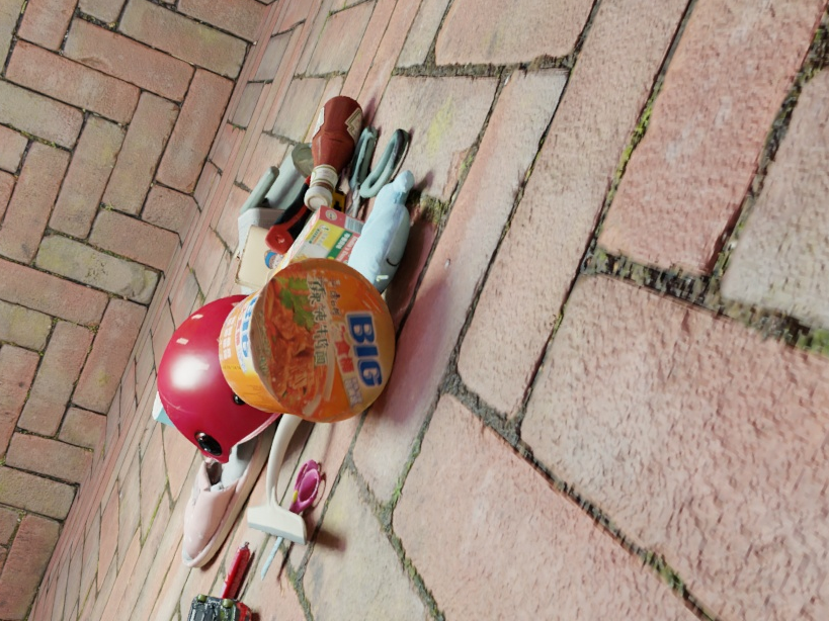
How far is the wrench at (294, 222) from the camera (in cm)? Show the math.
Opposite edges: (309, 145), (275, 256)
True span across the line of sight: about 15.0 cm
Span in pixels = sqrt((309 - 275)^2 + (256 - 145)^2) = 116 px
Focal length: about 930 px
Distance from the camera = focal length * true span / span in pixels = 930 * 15.0 / 116 = 120.3 cm
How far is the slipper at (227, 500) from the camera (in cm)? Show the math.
Opposite edges: (259, 434), (191, 568)
True span across the line of sight: about 19.6 cm
Span in pixels = sqrt((259 - 191)^2 + (568 - 434)^2) = 150 px
Distance from the camera = focal length * true span / span in pixels = 930 * 19.6 / 150 = 121.5 cm
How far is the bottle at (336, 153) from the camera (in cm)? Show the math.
Opposite edges: (350, 97), (311, 211)
True span across the line of sight: about 15.9 cm
Span in pixels = sqrt((350 - 311)^2 + (211 - 97)^2) = 120 px
Distance from the camera = focal length * true span / span in pixels = 930 * 15.9 / 120 = 123.2 cm
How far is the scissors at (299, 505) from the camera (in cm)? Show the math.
Opposite edges: (309, 459), (262, 580)
True span across the line of sight: about 13.2 cm
Span in pixels = sqrt((309 - 262)^2 + (580 - 459)^2) = 130 px
Distance from the camera = focal length * true span / span in pixels = 930 * 13.2 / 130 = 94.4 cm
